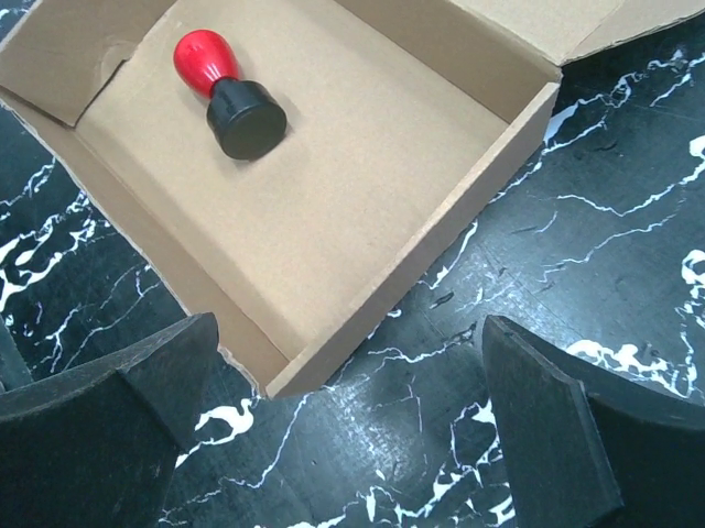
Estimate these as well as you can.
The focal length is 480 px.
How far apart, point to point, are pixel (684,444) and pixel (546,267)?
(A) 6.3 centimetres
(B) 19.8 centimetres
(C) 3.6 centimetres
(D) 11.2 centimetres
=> B
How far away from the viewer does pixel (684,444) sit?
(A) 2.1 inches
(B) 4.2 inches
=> A
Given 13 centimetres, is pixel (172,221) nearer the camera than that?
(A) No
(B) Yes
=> A
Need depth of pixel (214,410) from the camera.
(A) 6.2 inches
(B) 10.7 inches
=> B
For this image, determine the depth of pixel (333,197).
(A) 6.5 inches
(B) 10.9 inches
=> B
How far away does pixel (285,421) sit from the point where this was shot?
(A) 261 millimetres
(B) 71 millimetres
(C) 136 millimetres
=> A
